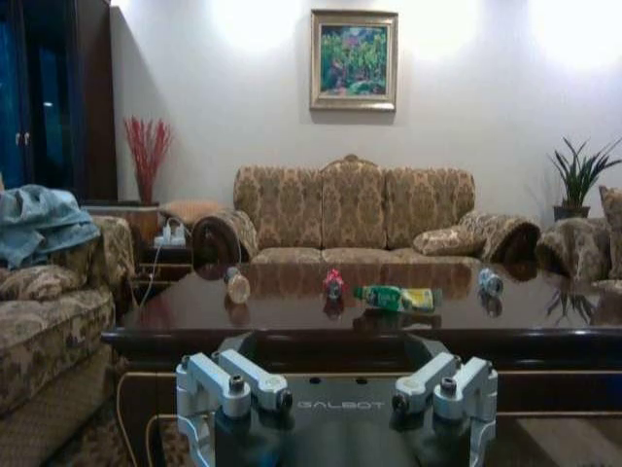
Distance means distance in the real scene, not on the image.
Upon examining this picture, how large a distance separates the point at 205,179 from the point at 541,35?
322.1 centimetres

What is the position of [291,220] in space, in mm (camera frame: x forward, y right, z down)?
(2585, -197, -93)

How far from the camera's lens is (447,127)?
2.897 metres

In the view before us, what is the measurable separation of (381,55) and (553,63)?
158.7 centimetres

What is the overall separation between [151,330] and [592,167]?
3.317m

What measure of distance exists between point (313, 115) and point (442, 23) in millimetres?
1318

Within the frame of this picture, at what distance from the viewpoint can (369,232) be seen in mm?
2587

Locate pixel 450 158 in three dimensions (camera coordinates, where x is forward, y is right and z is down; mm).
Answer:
(2915, 1253, -536)

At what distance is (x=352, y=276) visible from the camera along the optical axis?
4.417 ft

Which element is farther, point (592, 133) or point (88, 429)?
point (592, 133)

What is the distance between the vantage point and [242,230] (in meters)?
2.219

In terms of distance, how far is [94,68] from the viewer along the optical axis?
8.456 feet

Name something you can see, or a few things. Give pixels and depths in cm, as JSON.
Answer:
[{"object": "table", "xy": [175, 320], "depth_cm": 87.7}]

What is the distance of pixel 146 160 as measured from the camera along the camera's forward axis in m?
2.704

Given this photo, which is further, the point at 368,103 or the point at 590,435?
the point at 368,103

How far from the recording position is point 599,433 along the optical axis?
1.349 metres

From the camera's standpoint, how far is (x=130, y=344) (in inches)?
32.54

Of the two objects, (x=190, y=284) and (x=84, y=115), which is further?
(x=84, y=115)
